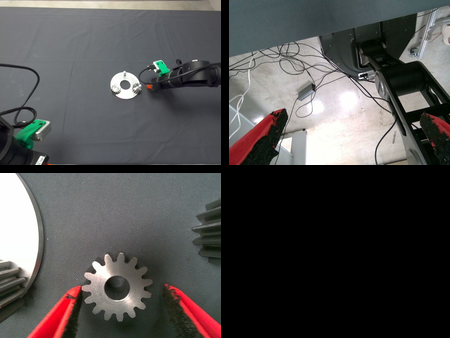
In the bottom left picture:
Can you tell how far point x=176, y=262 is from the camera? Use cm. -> 9.9 cm.
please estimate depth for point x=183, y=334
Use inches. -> 2.7 in.
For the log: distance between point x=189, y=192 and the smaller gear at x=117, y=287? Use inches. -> 3.4 in.
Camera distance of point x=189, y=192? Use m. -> 0.096 m.
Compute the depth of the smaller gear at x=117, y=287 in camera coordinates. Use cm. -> 9.7 cm.
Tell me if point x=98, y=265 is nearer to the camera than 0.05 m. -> No.
